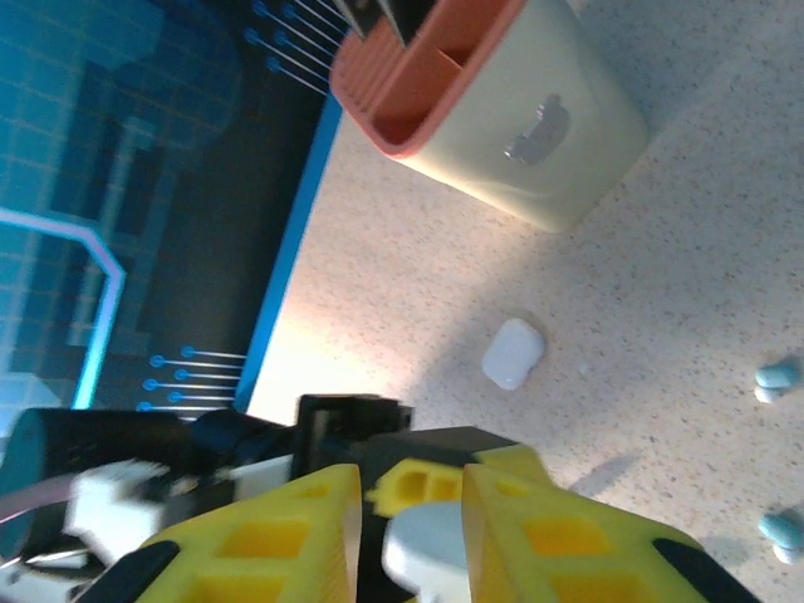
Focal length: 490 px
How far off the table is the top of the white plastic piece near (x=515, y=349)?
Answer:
20 millimetres.
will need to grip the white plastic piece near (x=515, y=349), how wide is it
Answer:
40 millimetres.
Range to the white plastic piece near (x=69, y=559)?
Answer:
184 millimetres.
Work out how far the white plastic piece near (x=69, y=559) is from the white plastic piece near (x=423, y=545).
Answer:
152 millimetres.
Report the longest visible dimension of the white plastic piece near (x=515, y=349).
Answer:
58 millimetres.
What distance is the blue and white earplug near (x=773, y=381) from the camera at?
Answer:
303 millimetres.
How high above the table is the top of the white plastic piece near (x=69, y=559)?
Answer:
343 millimetres.
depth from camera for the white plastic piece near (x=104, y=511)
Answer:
136 millimetres.
